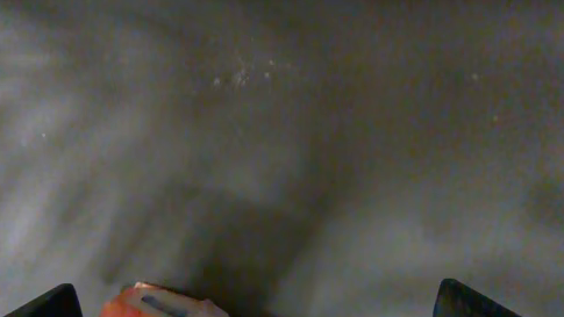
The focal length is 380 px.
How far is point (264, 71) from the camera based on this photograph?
10.9 centimetres

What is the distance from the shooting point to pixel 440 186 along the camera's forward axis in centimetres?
11.4

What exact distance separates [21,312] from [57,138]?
5.0 cm

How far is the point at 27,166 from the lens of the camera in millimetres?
102

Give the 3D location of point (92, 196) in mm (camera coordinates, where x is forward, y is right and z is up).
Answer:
(104, -54, -11)

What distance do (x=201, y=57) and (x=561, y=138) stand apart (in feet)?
0.359

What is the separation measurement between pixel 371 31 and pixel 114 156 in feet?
0.268

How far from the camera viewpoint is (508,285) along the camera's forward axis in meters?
0.116

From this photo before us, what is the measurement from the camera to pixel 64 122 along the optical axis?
10.3cm

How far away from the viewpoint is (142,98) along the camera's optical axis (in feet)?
0.346

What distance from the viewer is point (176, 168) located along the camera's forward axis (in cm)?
10.6

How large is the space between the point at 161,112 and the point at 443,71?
0.272 feet

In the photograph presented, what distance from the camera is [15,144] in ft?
0.333

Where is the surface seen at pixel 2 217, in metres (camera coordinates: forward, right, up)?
(0.101, -0.079, -0.017)

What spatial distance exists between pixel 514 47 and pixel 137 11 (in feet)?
0.360

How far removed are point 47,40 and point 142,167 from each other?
45 mm

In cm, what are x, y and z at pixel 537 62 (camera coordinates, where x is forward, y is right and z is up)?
(11.6, 7.5, 2.8)

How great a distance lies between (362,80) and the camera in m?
0.112
